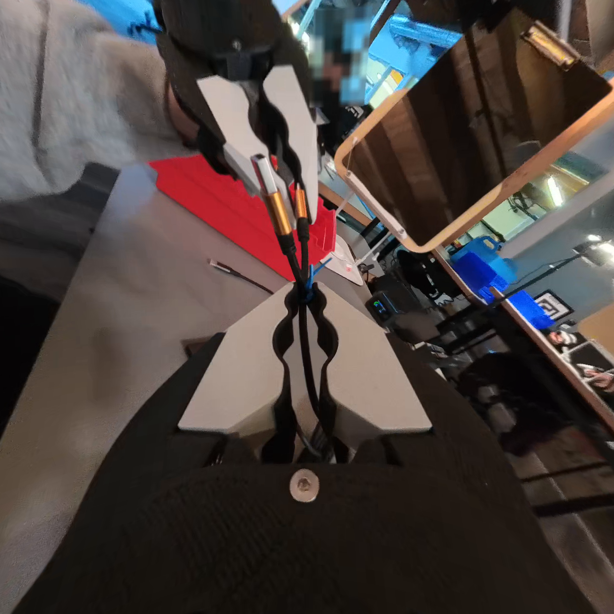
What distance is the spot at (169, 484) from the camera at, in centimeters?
Around 5.3 centimeters.
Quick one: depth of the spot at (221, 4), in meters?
Around 0.158 meters.
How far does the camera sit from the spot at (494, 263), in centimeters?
Around 195.7 centimeters.
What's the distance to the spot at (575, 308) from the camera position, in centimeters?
Around 289.5 centimeters.
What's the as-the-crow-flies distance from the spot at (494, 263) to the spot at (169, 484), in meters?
Around 2.423 meters.
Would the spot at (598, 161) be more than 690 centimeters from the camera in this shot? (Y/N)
N.
